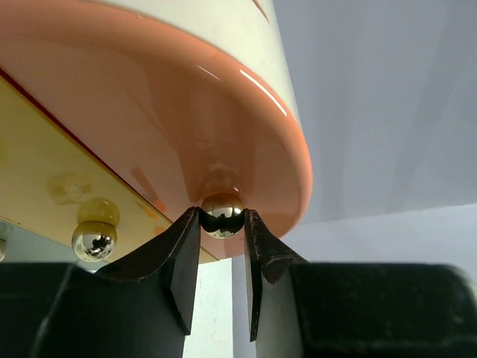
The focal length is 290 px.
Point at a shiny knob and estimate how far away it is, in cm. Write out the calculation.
Pixel: (220, 216)
Opposite edges: (221, 194), (221, 238)
Span in the image = 238 - 194 = 44 px
Real span ≈ 2.2 cm
Depth = focal length × real span / span in the image = 290 × 2.2 / 44 = 14.5 cm
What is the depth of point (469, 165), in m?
0.745
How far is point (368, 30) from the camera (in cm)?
44.1
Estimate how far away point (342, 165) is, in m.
0.731
